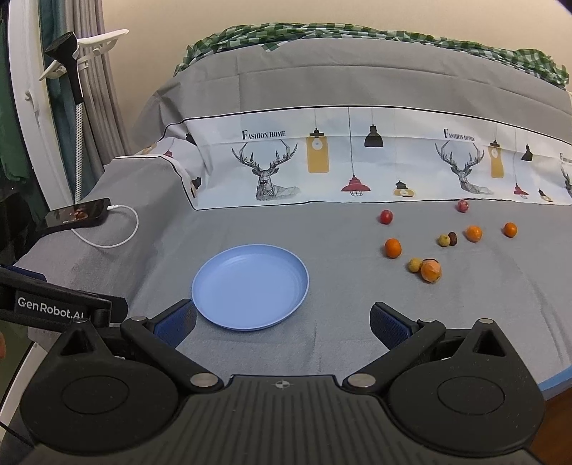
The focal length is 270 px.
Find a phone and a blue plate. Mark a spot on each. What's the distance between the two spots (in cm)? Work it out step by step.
Phone: at (92, 214), depth ≈ 38.2 cm
Blue plate: at (253, 286), depth ≈ 45.0 cm
Gap in the image plane ≈ 31.0 cm
Depth gap = 45.0 − 38.2 = 6.8 cm
Total distance = √(gap in the image plane² + depth gap²) = √(31.0² + 6.8²) = 31.7 cm
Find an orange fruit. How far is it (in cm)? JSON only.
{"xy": [392, 244], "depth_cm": 47.7}
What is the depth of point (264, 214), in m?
0.648
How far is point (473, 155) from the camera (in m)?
0.655
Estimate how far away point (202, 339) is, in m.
0.373
